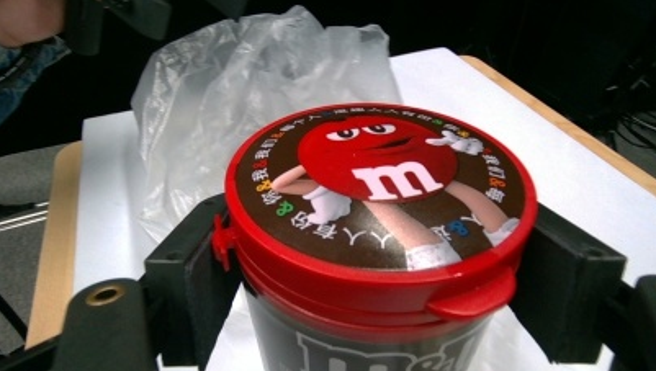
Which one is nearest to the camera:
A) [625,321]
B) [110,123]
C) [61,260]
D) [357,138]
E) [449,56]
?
[625,321]

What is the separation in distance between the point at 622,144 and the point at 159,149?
1.734 meters

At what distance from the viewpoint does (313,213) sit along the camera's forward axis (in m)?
0.062

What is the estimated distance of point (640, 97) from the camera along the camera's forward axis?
4.941 feet

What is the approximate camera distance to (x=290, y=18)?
289 millimetres

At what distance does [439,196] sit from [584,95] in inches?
65.11

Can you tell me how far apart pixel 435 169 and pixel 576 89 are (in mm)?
1649

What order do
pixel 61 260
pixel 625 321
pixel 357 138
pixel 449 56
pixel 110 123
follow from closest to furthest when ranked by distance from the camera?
1. pixel 625 321
2. pixel 357 138
3. pixel 61 260
4. pixel 110 123
5. pixel 449 56

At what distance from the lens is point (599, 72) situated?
4.222 feet

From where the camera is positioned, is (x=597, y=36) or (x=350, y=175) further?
(x=597, y=36)

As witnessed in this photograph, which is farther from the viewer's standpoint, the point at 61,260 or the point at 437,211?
the point at 61,260

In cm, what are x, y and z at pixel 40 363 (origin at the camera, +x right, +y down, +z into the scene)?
(-4.2, 2.6, 5.2)

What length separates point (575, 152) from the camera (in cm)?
37.9

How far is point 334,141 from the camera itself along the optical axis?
0.080 meters

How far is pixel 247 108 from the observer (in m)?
0.288

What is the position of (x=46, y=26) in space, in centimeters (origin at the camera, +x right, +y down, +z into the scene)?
(-21.3, -12.0, 27.0)

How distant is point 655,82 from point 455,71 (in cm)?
157.7

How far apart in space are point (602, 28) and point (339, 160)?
1596 millimetres

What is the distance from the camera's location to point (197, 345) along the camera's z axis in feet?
0.216

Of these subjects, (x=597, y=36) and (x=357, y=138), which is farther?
(x=597, y=36)

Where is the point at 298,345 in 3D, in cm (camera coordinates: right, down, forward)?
(-0.5, 3.0, 6.7)

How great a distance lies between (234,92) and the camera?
11.46 inches
